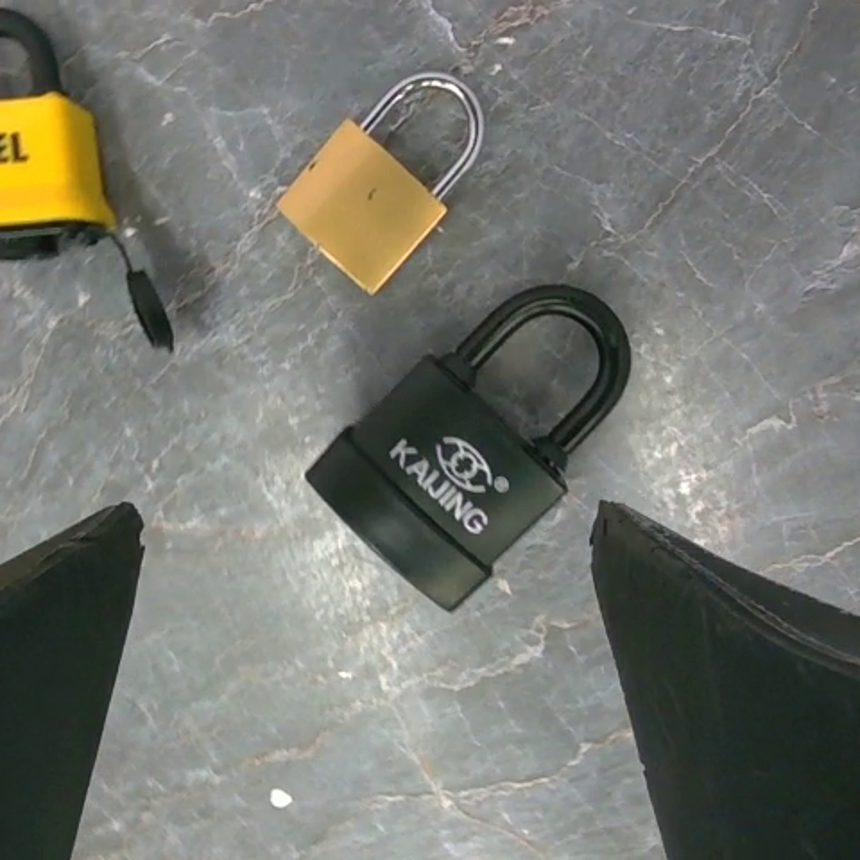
Checking: how far is the yellow padlock at [361, 206] from my camera right now?
=> 206 mm
Checking: how far is the black padlock at [429, 475] from my camera right now?
=> 203 mm
Lateral offset direction of the black padlock at [429, 475] relative to the TCP: left or right?
=> right
